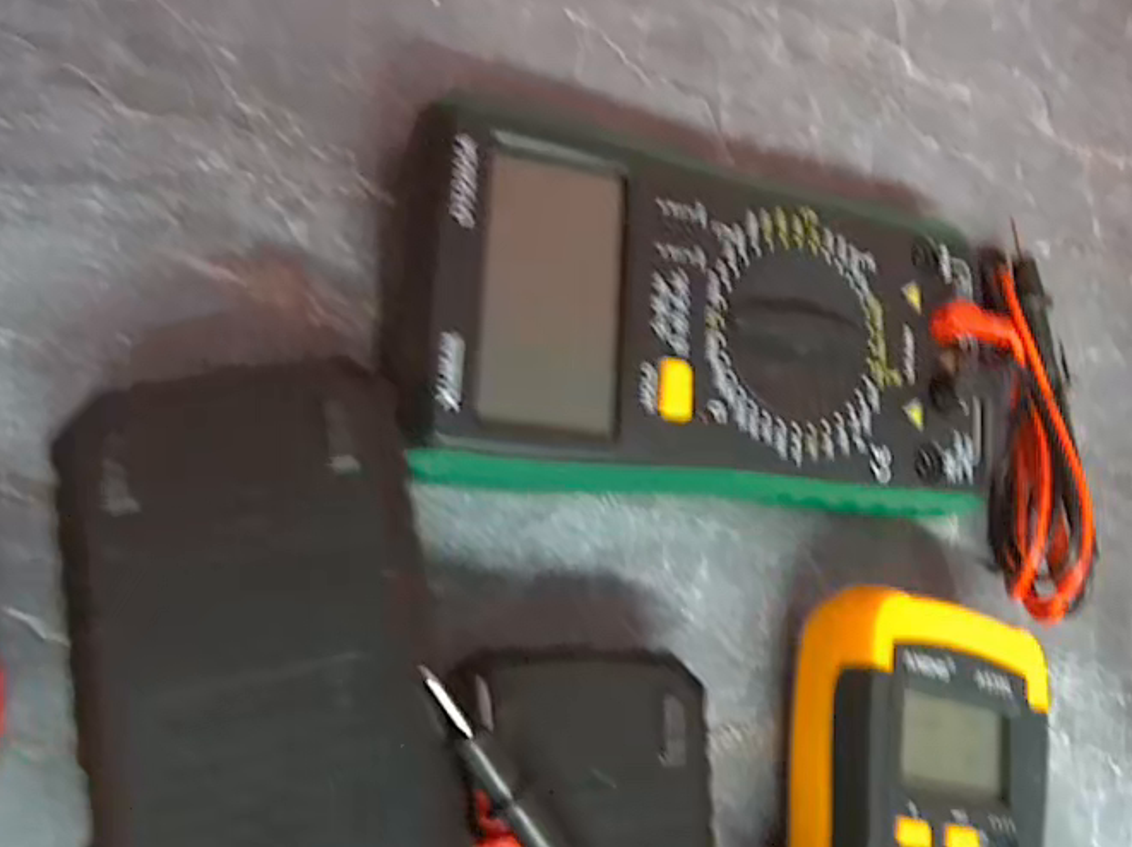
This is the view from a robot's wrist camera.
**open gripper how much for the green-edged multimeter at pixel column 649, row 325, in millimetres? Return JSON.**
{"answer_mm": 79}

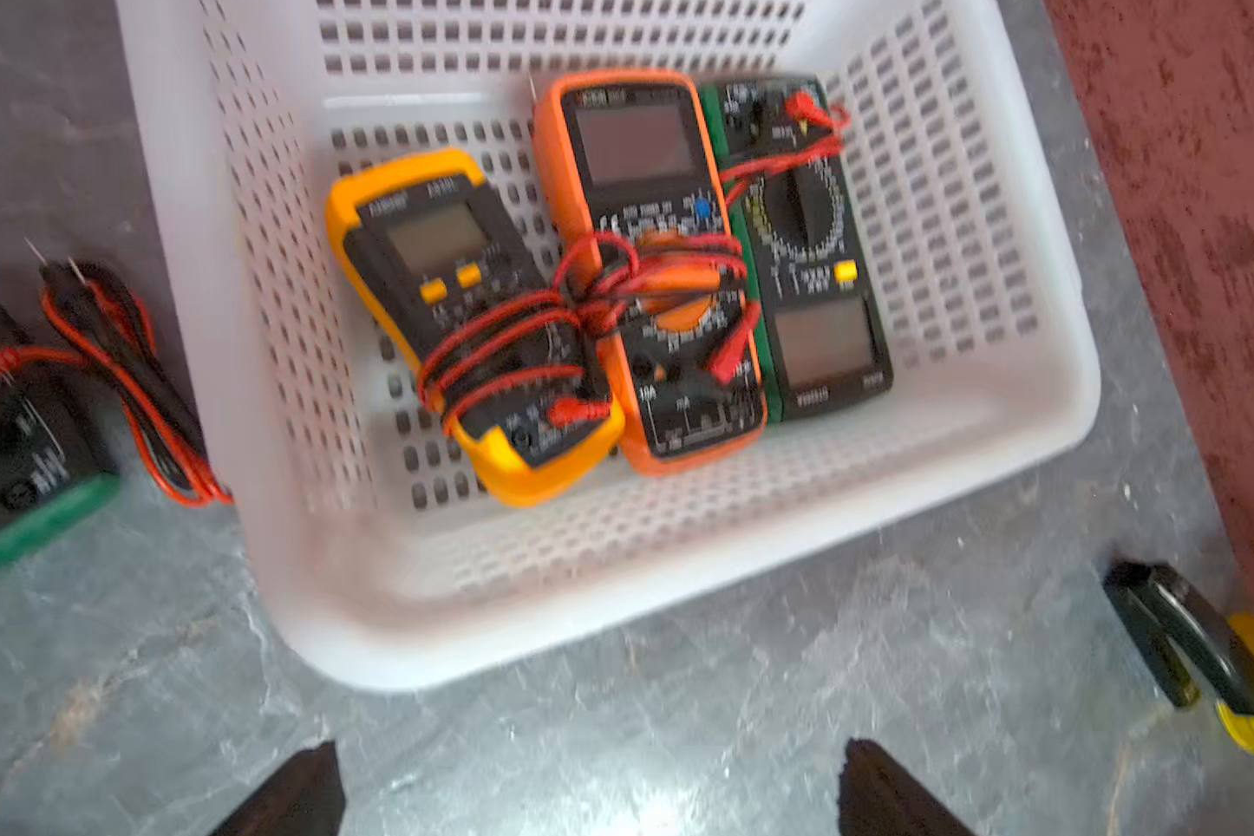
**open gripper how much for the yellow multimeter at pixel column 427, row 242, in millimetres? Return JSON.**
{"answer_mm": 66}

